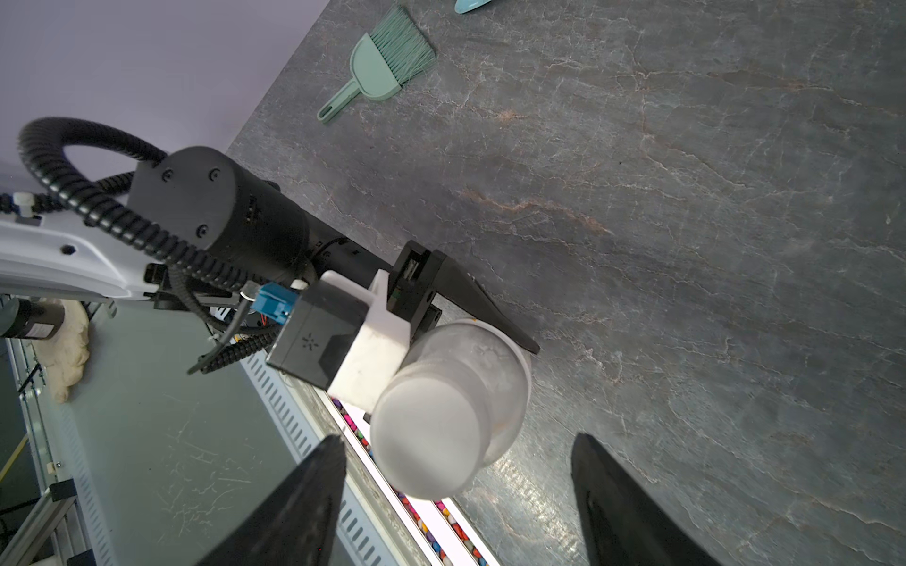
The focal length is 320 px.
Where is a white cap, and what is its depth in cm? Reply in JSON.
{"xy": [432, 415], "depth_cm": 10.6}
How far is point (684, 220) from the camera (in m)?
0.30
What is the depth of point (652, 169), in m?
0.32
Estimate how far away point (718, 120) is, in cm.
31.1
